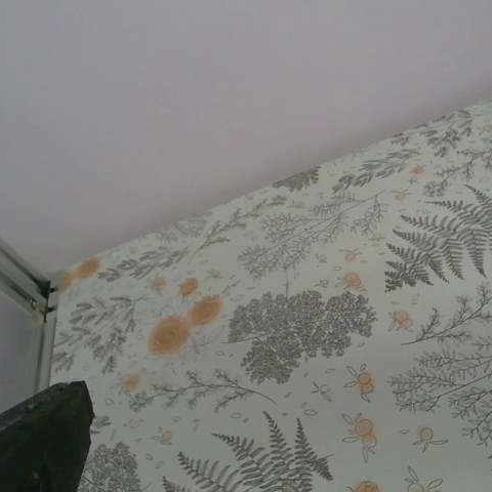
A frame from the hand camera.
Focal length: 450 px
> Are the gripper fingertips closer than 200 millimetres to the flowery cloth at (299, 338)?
nope
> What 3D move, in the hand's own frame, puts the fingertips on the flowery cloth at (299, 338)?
5 millimetres to the right, then 160 millimetres down, then 236 millimetres forward
